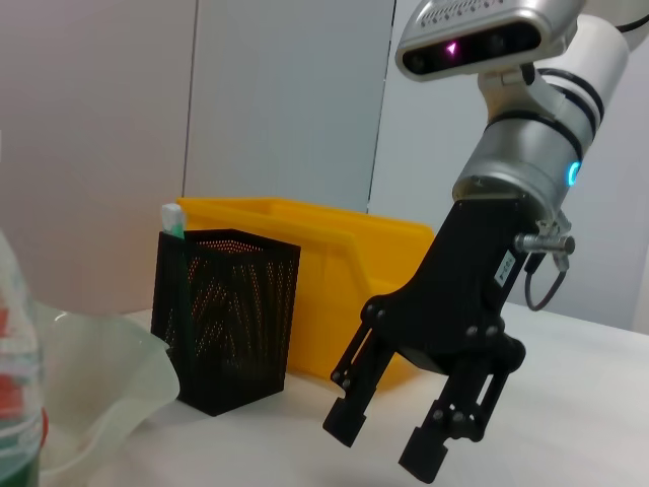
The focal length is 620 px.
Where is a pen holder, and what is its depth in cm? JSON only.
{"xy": [224, 296], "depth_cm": 39.4}
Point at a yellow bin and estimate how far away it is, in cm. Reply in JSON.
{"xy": [359, 256], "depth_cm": 44.7}
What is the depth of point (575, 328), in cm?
74.8
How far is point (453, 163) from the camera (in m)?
0.933
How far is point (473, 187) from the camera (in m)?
0.321
